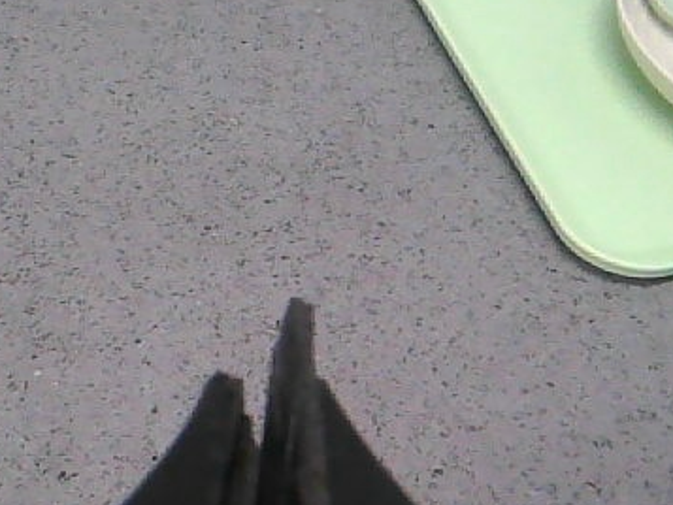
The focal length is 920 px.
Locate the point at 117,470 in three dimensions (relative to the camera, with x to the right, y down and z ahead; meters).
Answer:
(-0.080, 0.079, 0.335)

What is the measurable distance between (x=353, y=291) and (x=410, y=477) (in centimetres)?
8.6

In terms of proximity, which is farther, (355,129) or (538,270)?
(355,129)

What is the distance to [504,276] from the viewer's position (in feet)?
1.332

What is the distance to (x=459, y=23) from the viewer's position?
0.514 meters

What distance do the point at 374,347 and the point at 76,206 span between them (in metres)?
0.151

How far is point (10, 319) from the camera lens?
0.373 meters

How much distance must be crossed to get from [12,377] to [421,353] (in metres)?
0.162

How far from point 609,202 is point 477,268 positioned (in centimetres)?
7.6

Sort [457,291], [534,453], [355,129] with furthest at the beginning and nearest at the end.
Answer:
[355,129], [457,291], [534,453]

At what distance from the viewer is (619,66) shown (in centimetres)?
49.7

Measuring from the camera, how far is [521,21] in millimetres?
518

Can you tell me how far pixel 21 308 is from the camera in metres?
0.377

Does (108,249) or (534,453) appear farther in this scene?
(108,249)

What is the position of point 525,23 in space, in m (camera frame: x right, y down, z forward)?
(0.104, -0.127, 0.517)

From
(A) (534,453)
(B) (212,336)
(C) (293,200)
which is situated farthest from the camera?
(C) (293,200)

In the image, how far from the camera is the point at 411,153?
0.450 m

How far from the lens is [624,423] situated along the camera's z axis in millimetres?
363

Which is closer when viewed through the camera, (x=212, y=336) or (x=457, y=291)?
(x=212, y=336)

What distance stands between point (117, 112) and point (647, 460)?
28.6cm

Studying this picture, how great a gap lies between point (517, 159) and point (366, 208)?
0.243ft

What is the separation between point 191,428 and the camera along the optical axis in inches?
4.15

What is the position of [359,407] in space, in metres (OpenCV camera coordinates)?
(0.009, 0.060, 0.359)
